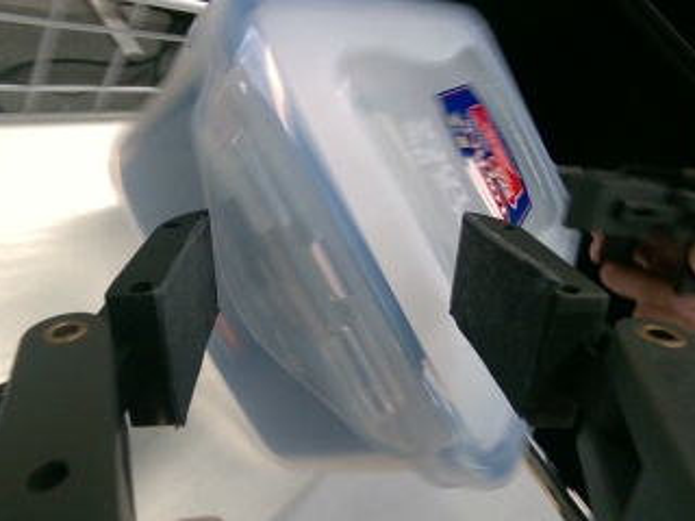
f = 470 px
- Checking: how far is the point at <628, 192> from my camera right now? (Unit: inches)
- 8.6 inches
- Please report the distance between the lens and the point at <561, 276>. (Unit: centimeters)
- 8.6 centimeters
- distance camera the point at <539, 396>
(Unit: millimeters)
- 89 millimeters
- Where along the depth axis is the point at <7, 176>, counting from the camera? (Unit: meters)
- 0.337 meters
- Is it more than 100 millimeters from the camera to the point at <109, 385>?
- no
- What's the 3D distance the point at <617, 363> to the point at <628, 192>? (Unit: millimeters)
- 173 millimeters
